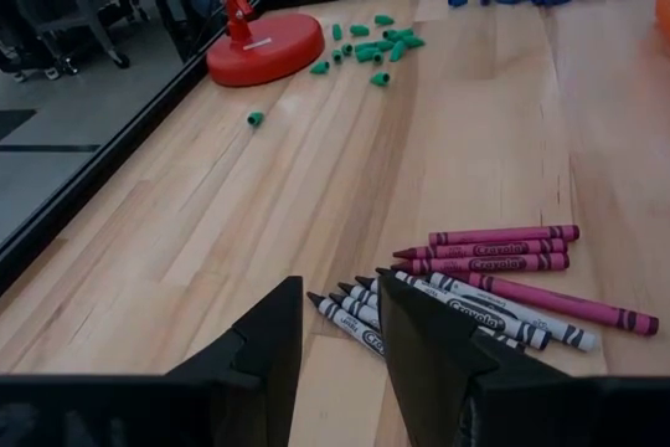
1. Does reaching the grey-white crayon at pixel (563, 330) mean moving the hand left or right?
right
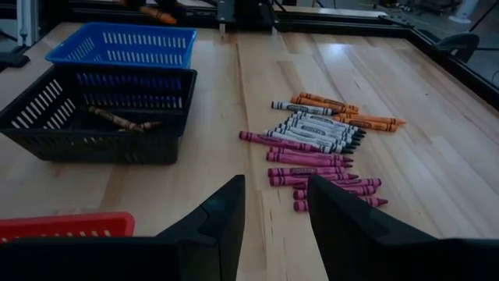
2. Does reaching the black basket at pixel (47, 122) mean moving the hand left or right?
left
